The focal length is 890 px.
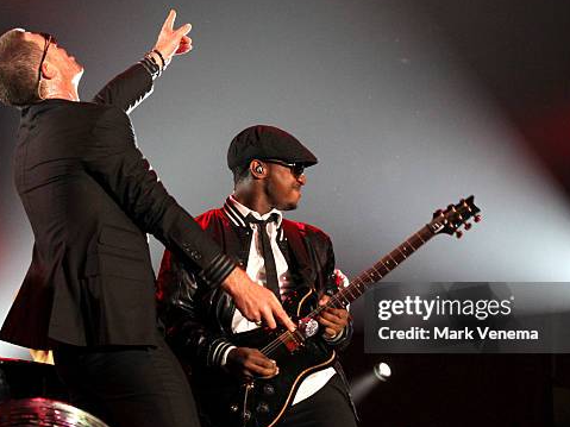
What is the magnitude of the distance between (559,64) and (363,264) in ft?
6.87

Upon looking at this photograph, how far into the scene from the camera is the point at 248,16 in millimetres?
6391

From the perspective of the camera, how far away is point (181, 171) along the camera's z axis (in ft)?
20.3

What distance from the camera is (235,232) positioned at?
11.6 ft

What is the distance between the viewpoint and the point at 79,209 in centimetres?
231

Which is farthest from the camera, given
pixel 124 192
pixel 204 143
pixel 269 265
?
pixel 204 143

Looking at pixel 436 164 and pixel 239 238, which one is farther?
pixel 436 164

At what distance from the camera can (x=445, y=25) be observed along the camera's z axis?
6.54 m

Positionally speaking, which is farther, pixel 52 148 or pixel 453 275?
pixel 453 275

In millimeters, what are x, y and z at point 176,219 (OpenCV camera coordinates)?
(-279, 15, 2298)

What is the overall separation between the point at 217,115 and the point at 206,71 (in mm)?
327

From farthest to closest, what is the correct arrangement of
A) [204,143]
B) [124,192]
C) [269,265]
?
[204,143]
[269,265]
[124,192]

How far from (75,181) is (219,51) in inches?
164

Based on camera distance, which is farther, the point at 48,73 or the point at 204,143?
the point at 204,143

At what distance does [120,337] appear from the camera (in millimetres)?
2208

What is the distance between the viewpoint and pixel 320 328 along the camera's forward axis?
10.8 feet

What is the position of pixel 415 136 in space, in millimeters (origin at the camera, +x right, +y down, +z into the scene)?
(940, -556, 6396)

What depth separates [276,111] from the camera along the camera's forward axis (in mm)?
6324

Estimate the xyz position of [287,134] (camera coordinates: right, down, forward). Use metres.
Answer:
(0.01, -0.33, 3.73)

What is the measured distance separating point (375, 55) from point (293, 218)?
51.9 inches

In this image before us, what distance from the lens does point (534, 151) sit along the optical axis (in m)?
6.52

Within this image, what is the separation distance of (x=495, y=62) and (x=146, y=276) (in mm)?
4845

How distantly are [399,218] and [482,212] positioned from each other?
0.61m
